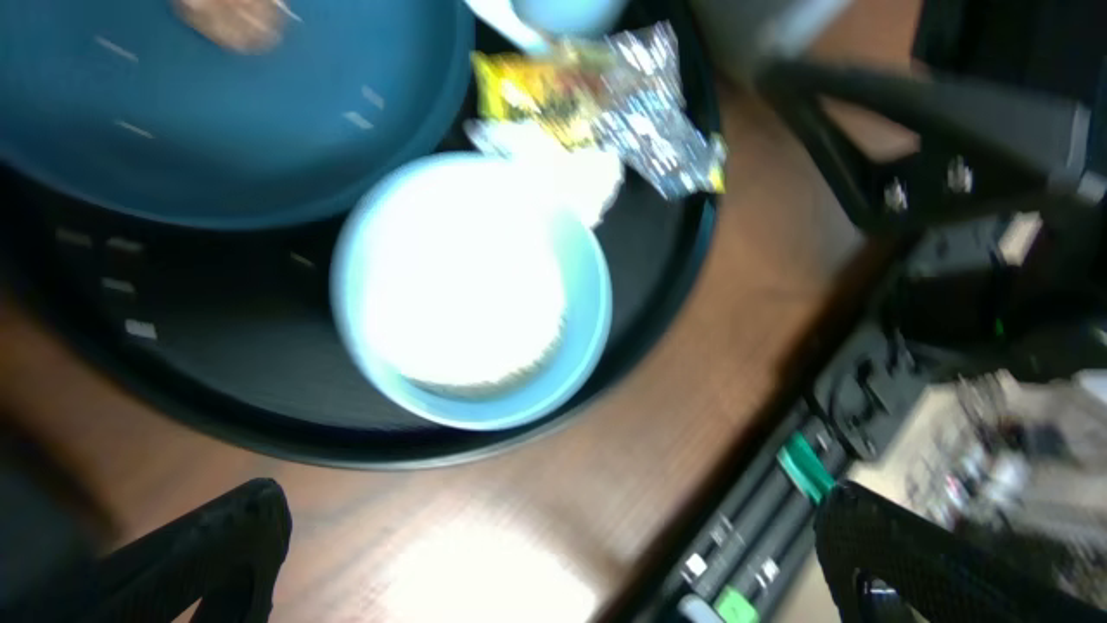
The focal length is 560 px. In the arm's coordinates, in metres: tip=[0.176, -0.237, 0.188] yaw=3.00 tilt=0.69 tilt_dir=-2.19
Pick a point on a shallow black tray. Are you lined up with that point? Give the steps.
Shallow black tray: pixel (244, 369)
Spot straight below the gripper: (417, 436)
Error right in the image ≈ -0.077 m
Error up in the image ≈ 0.029 m
Image right, in the arm's axes = (cos(yaw), sin(yaw)) = (cos(3.00), sin(3.00)) = (-0.990, 0.141)
Image up, in the arm's axes = (-sin(yaw), cos(yaw)) = (-0.141, -0.990)
Move = error right · image right + error up · image up = -0.077 · (-0.990, 0.141) + 0.029 · (-0.141, -0.990) = (0.072, -0.040) m
Target = tip + move = (0.176, -0.237) + (0.072, -0.040) = (0.248, -0.277) m
Distance to move = √(0.072² + (-0.040)²) = 0.082 m
Lined up (within 0.02 m)? 0.082 ≥ 0.02, so no
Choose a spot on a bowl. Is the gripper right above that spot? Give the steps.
Bowl: pixel (478, 184)
Spot straight below the gripper: (417, 436)
Error right in the image ≈ 0.019 m
Error up in the image ≈ 0.116 m
Image right, in the arm's axes = (cos(yaw), sin(yaw)) = (cos(3.00), sin(3.00)) = (-0.990, 0.141)
Image up, in the arm's axes = (-sin(yaw), cos(yaw)) = (-0.141, -0.990)
Move = error right · image right + error up · image up = 0.019 · (-0.990, 0.141) + 0.116 · (-0.141, -0.990) = (-0.035, -0.112) m
Target = tip + move = (0.176, -0.237) + (-0.035, -0.112) = (0.141, -0.349) m
Distance to move = √((-0.035)² + (-0.112)²) = 0.117 m
Lined up (within 0.02 m)? 0.117 ≥ 0.02, so no
